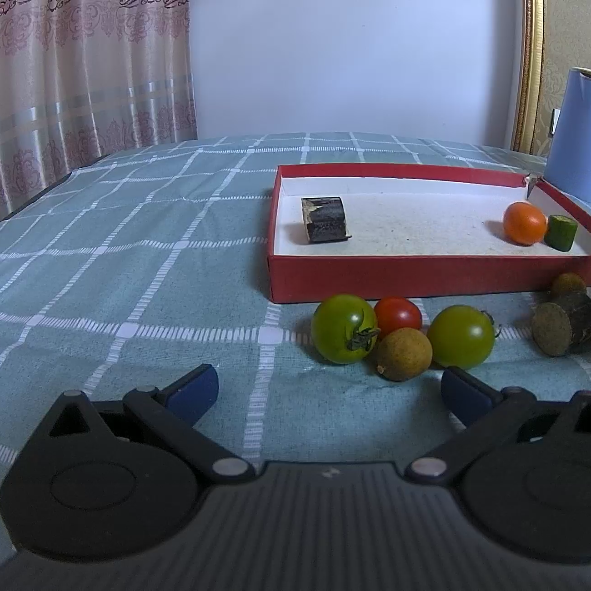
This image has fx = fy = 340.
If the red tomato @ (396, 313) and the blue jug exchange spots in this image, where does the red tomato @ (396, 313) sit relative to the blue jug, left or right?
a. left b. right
b. right
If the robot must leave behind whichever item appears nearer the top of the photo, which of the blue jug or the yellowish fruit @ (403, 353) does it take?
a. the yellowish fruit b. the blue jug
a. the yellowish fruit
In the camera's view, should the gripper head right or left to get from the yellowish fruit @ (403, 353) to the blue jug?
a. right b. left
a. right
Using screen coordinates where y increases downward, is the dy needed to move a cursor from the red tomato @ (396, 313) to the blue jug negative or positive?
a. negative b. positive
a. negative
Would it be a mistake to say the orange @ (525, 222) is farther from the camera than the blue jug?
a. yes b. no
a. yes
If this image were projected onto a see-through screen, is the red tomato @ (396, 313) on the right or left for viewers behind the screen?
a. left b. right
a. left
